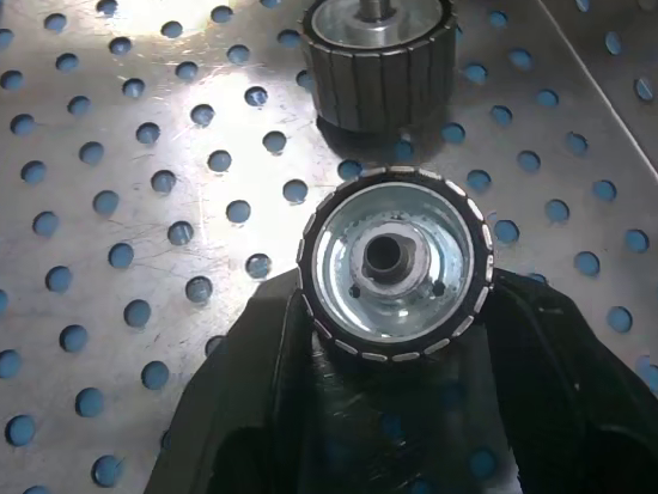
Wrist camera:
At what distance from the camera does the spot at (364,287) appear in millimetres?
=> 97 millimeters.
Who's farther from the camera here, the spot at (259,6) or the spot at (12,278)?
=> The spot at (259,6).
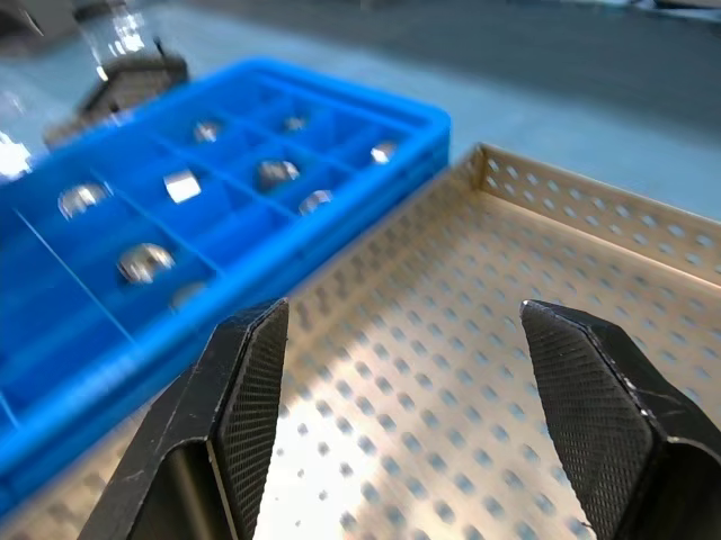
At what distance from the camera does the spot at (43,227) appear in millimetres?
=> 319 millimeters.
Who's farther from the camera here, the spot at (83,188) or the spot at (653,374)?
=> The spot at (83,188).
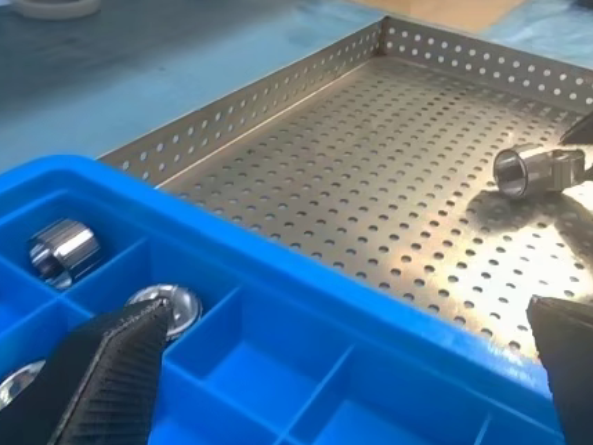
At what distance from the camera does the spot at (235,293) appear in millimetres?
=> 233 millimeters.
Who's farther from the camera here, the spot at (567,268) or the spot at (331,317)?
=> The spot at (567,268).
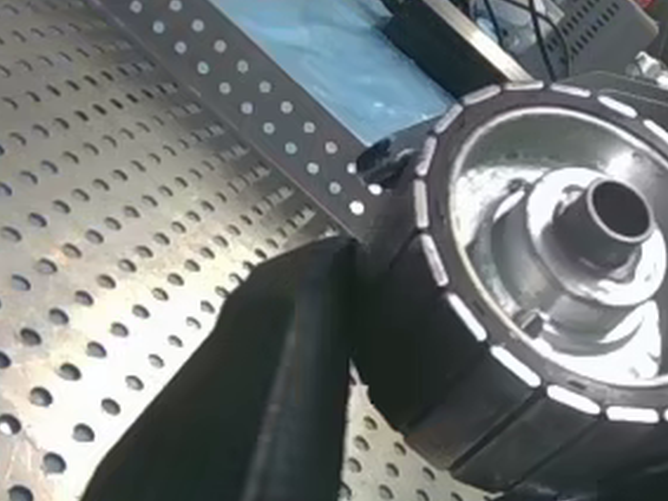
At what distance from the camera does the spot at (64,282) appear in millimetres?
=> 297 millimeters.
Who's farther from the camera here, the spot at (577,412) or the spot at (46,291)?
=> The spot at (46,291).
